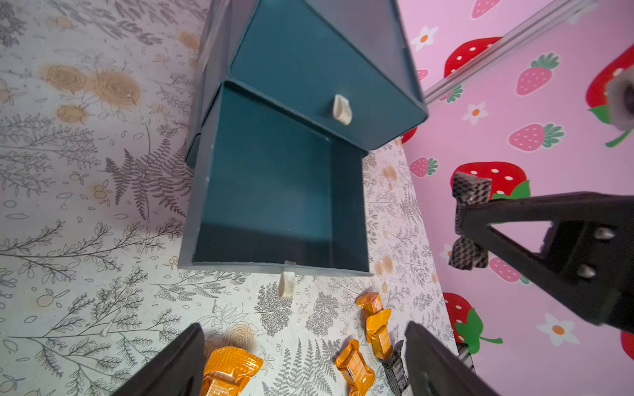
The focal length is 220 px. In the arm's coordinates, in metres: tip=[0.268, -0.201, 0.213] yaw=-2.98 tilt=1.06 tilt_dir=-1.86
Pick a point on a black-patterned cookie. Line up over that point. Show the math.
Black-patterned cookie: pixel (468, 195)
Spot straight below the gripper: (194, 322)
Error right in the picture ≈ 0.110 m
Error up in the picture ≈ 0.078 m
Picture right, in the arm's axes = (cos(yaw), sin(yaw)) = (cos(-2.98), sin(-2.98)) = (-0.987, -0.161)
Picture up, in the arm's axes = (-sin(yaw), cos(yaw)) = (0.161, -0.987)
Move = error right * picture right + error up * picture up = 0.110 * (-0.987, -0.161) + 0.078 * (0.161, -0.987) = (-0.096, -0.095) m
Target = tip + move = (0.268, -0.201) + (-0.096, -0.095) = (0.172, -0.296) m
Distance to move = sqrt((-0.096)^2 + (-0.095)^2) = 0.135 m
Lined up to begin with (within 0.02 m)? 0.135 >= 0.02, so no
